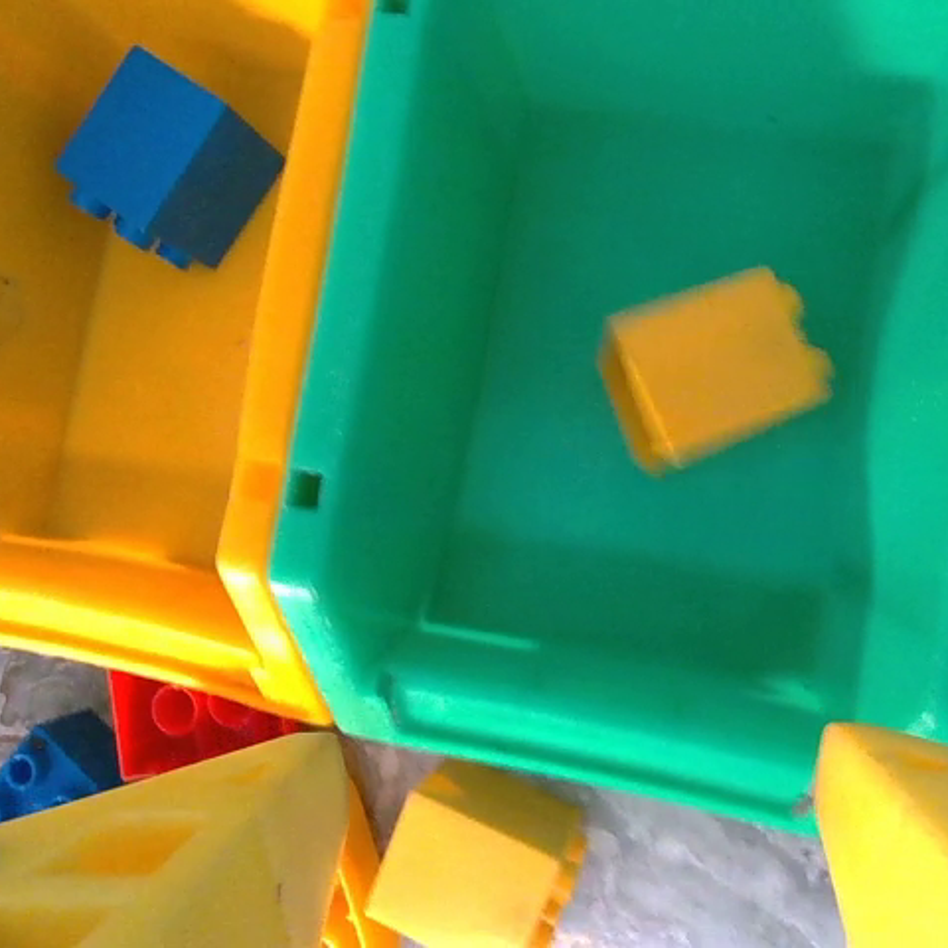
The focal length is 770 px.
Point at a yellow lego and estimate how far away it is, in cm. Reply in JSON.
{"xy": [476, 860], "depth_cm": 17.5}
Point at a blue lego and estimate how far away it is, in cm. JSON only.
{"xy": [166, 157], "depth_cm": 19.2}
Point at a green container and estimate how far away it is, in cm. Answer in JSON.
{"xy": [927, 395], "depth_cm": 14.1}
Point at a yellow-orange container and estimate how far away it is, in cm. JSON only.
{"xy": [58, 476], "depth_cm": 22.2}
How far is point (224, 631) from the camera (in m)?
0.172
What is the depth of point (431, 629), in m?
0.193
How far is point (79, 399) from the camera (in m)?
0.223
